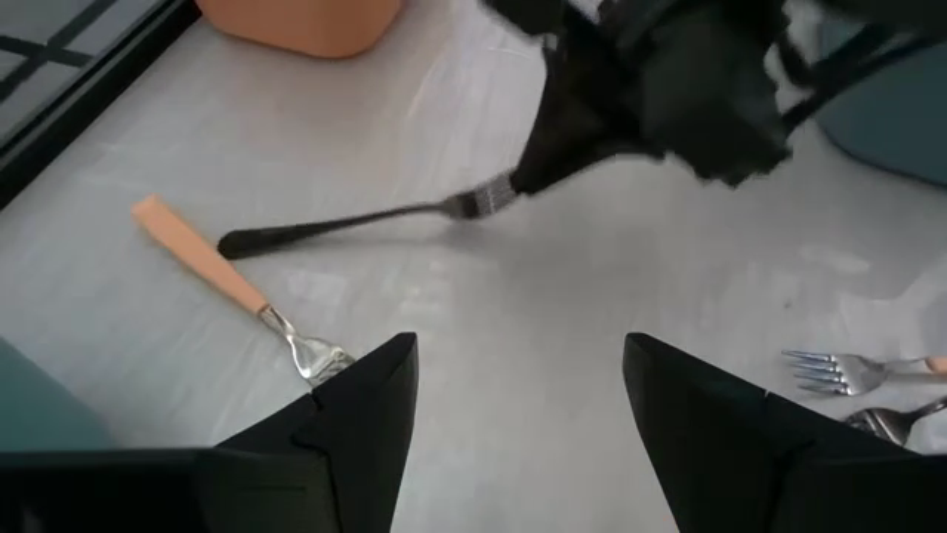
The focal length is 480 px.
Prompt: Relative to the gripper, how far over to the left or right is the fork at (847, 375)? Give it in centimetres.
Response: right 21.9

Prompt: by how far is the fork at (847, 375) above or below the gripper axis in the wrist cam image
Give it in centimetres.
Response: down 10.6

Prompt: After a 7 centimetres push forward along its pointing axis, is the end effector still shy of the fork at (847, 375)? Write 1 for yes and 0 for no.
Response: 1

